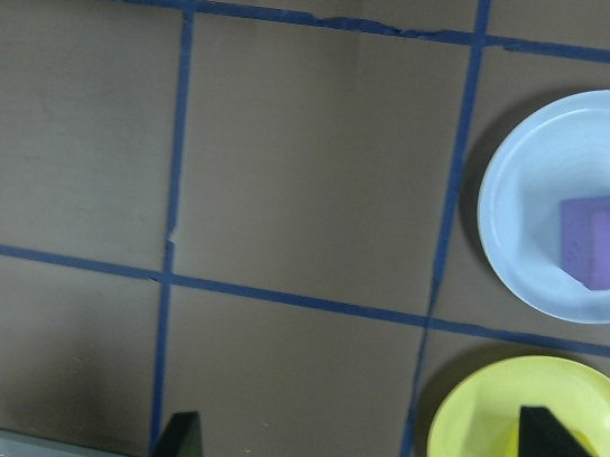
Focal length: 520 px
Please report the distance between the lens and point (182, 243). 48.1 centimetres
Find the distance between point (183, 111) and the camera. 45.9 centimetres
I need to know if the pale blue plate near (529, 222) is closer than 60 centimetres to the camera. True or false? true
How far away from the viewer does point (145, 36) sit? 45.4 centimetres
what is distance of point (194, 189) to the camera 47.0 centimetres
Under 20 centimetres from the camera, point (459, 224)? True or false? false
how far away is point (460, 314) from the camera in this shot 45.4 centimetres
What distance is point (19, 280) from the camera at? 51.1 centimetres
